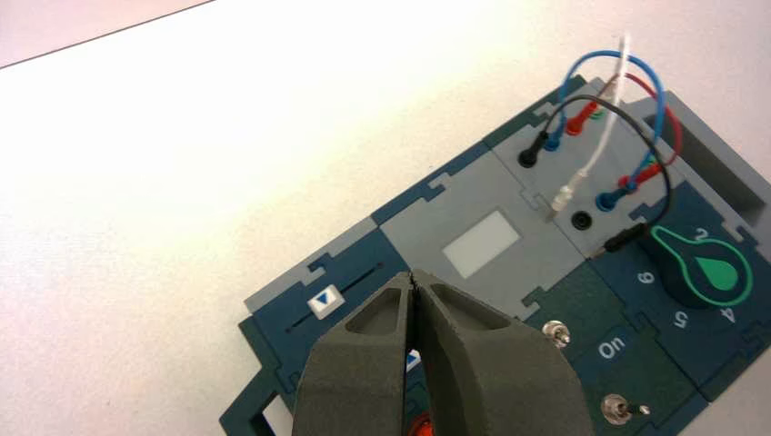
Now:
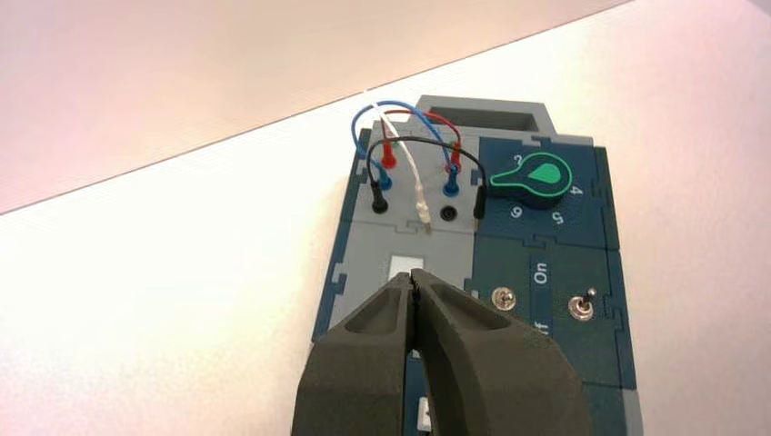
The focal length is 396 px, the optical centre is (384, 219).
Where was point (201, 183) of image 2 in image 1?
[122, 73]
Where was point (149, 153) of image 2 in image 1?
[53, 37]
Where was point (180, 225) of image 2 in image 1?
[102, 122]
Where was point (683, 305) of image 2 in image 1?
hidden
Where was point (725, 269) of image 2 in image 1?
hidden
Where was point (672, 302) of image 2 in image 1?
hidden
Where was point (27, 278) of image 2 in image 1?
out of view
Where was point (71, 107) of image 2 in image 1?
out of view
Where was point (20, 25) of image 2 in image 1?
out of view
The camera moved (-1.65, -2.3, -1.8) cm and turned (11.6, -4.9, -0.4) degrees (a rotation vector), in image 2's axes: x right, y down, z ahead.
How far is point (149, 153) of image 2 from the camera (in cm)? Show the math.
Match in image 1: (53, 37)
Lens distortion: small
Corrected for the turn = (53, 37) rotated by (-11.6, 4.9, 0.4) degrees = (126, 133)
Parallax in x = 126 - 149 = -23 px
Pixels from centre = 126 - 384 = -258 px
Depth = (focal length × move right - pixels from centre × move ahead) / parallax = (396 × (-1.65) - (-258) × (-1.8)) / (-23) = (-653.4 - 464.4) / (-23) = -1117.8 / (-23) = 48.6 cm
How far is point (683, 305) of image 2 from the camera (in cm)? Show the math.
Match in image 1: hidden, so can't triangulate
Estimated depth ≈ 35.5 cm
